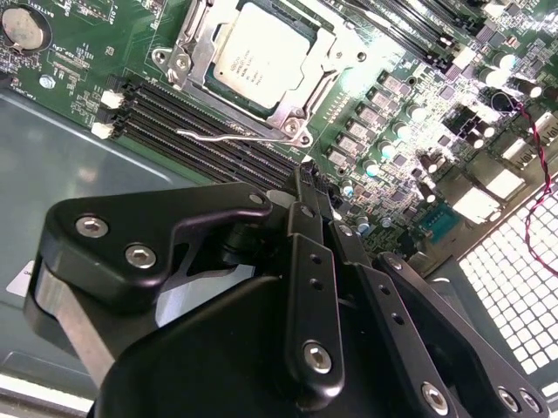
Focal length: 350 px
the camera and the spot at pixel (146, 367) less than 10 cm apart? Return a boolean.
true

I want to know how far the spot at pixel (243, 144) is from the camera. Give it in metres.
approximately 0.213 m

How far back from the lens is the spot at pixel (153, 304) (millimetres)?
approximately 73 mm

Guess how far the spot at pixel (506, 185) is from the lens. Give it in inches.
approximately 7.6 in

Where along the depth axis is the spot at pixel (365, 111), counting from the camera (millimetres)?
approximately 195 mm

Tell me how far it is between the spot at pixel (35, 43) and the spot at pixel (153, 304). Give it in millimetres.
approximately 183 mm

